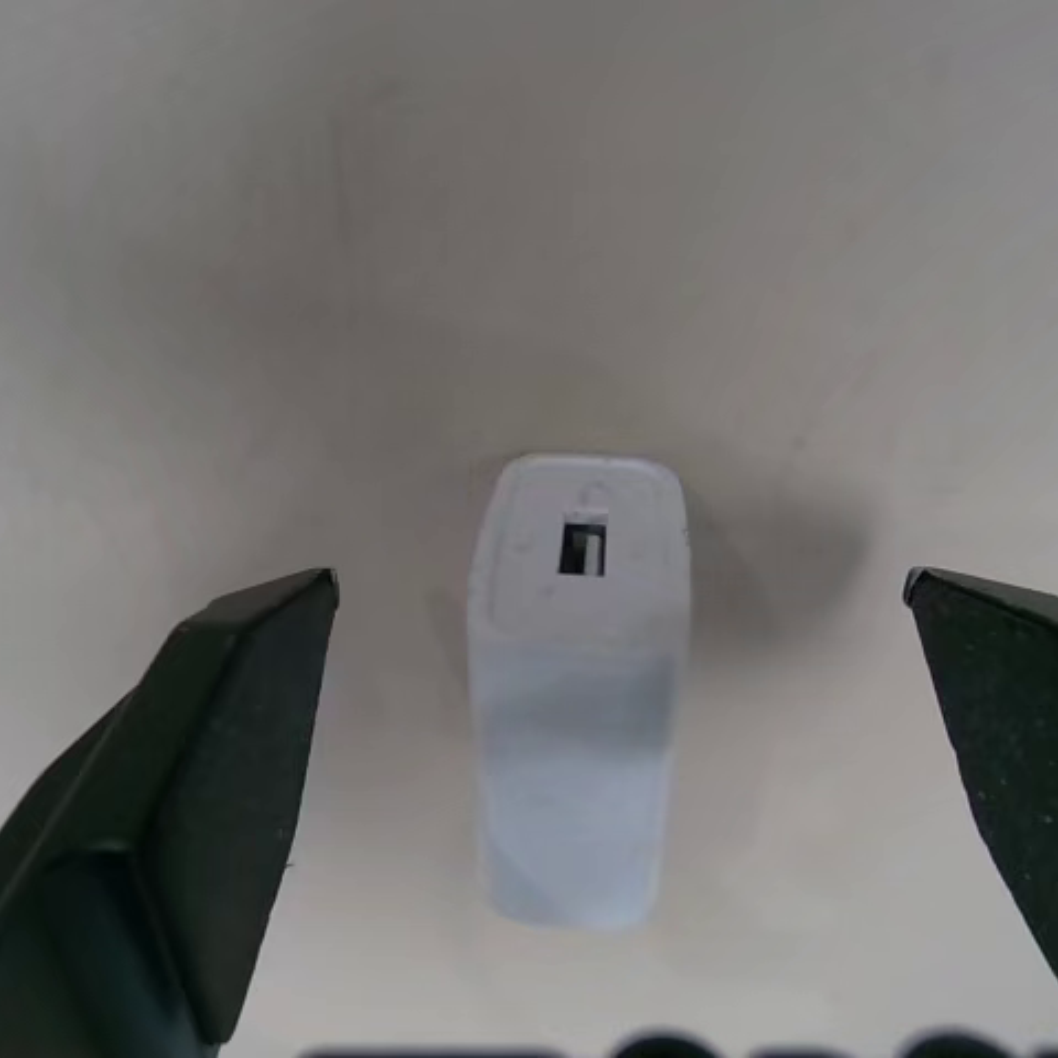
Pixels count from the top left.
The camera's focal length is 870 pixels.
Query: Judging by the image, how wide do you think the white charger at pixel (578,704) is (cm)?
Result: 2 cm
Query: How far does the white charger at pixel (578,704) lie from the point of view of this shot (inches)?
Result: 4 in
